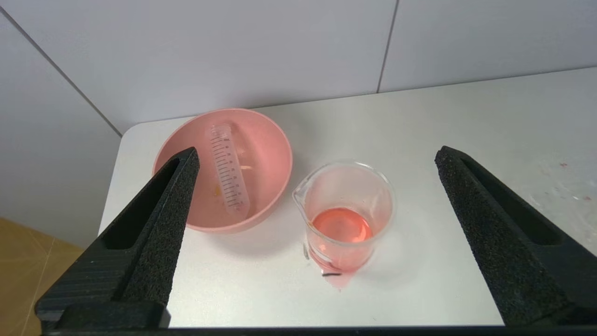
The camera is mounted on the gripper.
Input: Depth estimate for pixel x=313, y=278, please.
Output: 32.5 cm
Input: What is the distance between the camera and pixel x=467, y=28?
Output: 36.8 cm
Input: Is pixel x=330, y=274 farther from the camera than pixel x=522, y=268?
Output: yep
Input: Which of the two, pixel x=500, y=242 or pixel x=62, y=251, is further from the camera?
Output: pixel x=62, y=251
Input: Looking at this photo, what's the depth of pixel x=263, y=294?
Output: 32.0 cm
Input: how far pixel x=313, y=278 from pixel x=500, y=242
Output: 26.6 cm
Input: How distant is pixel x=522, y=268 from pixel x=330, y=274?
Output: 26.9 cm
